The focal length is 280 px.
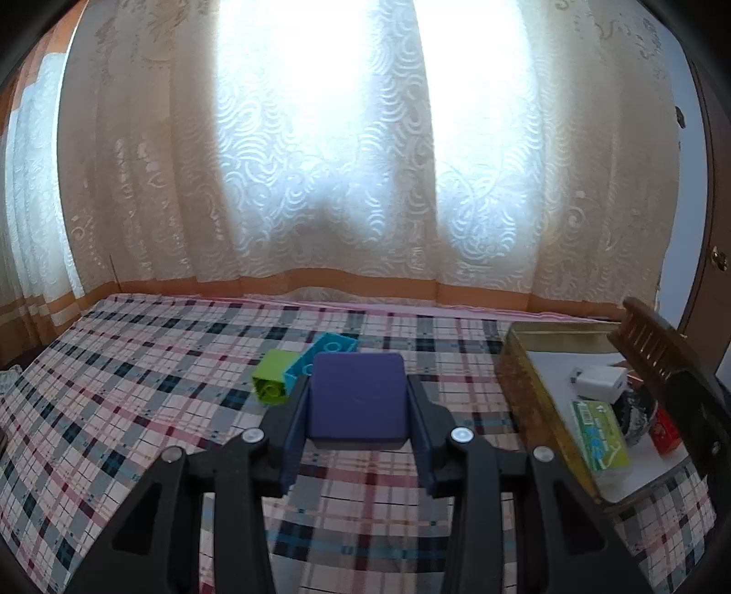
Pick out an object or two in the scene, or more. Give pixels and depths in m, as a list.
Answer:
- plaid cloth (136, 389): 0.218 m
- purple block (357, 400): 0.102 m

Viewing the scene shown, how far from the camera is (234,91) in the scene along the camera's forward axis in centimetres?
22.9

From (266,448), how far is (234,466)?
0.013m

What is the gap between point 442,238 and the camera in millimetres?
333

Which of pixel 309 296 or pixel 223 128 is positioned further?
pixel 309 296

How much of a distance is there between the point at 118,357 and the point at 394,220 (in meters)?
0.391

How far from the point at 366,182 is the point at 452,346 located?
0.693 ft

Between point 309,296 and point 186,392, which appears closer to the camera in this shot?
point 186,392

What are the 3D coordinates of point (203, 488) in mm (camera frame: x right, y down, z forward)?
(-46, 52, 62)

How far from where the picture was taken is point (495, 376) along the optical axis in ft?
0.824

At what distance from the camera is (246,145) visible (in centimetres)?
27.3

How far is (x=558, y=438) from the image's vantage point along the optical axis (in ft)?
0.432

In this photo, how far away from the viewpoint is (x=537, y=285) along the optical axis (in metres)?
0.344

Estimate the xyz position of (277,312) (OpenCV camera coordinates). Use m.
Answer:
(-0.105, -0.001, 0.357)

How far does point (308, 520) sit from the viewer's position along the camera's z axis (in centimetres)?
13.6

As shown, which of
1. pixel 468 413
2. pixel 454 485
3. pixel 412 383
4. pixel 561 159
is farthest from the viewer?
pixel 561 159

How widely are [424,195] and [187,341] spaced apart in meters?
0.331

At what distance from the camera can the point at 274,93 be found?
256 mm
